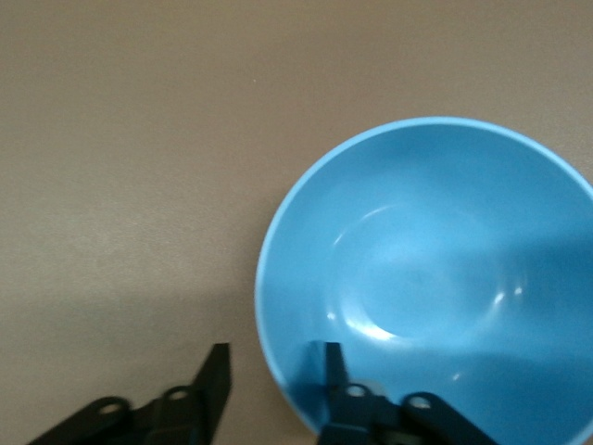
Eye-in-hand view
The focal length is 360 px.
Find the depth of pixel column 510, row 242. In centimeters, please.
~16 cm.
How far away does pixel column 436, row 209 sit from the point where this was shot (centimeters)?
~18 cm.
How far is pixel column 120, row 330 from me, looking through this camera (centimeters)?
~19 cm.
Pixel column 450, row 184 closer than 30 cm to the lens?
Yes.
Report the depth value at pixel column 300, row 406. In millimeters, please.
~134 mm.
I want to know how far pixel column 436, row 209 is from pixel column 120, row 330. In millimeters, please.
~178 mm.
